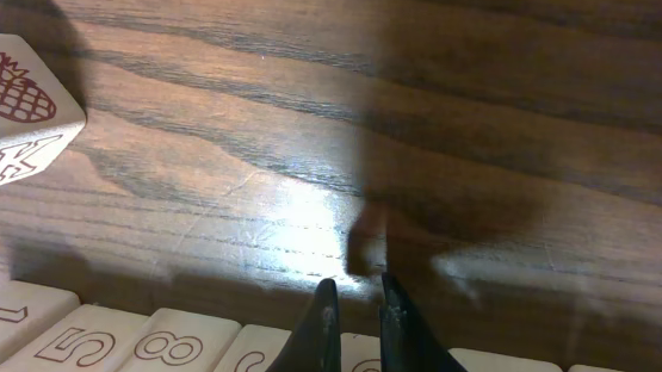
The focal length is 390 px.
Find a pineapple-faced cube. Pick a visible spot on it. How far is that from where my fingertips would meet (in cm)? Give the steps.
Where the fingertips would meet: pixel (347, 310), depth ≈ 9.5 cm
Pineapple-faced cube: pixel (5, 111), depth ≈ 9.0 cm
Forward = object depth - fingertip depth = 9.0 - 9.5 = -0.5 cm
Right of the fingertips ≈ -8.0 cm
Down from the fingertips ≈ -4.8 cm
Distance = √(forward² + right² + down²) = √((-0.5)² + (-8.0)² + (-4.8)²) = 9.3 cm
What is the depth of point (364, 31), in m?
0.087
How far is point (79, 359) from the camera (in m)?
0.106
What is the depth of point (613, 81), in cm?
7.9
